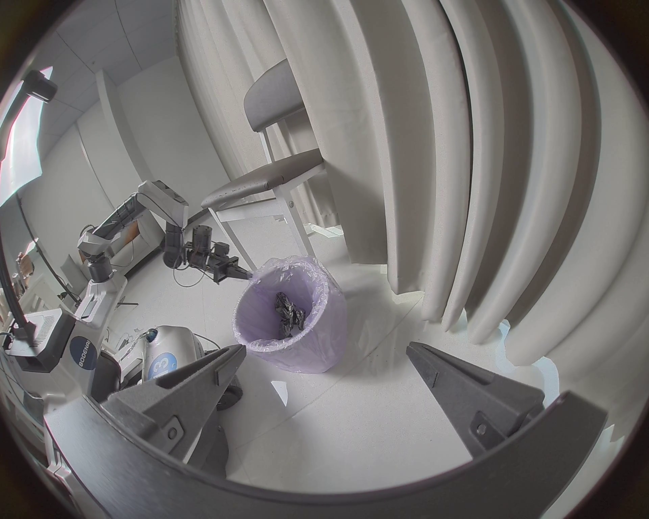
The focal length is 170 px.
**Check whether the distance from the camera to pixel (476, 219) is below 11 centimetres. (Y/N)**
N

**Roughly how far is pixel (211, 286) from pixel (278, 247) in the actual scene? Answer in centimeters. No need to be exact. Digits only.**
46

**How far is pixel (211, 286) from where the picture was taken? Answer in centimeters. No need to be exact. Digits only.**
91

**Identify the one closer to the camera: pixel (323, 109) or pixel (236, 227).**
pixel (323, 109)

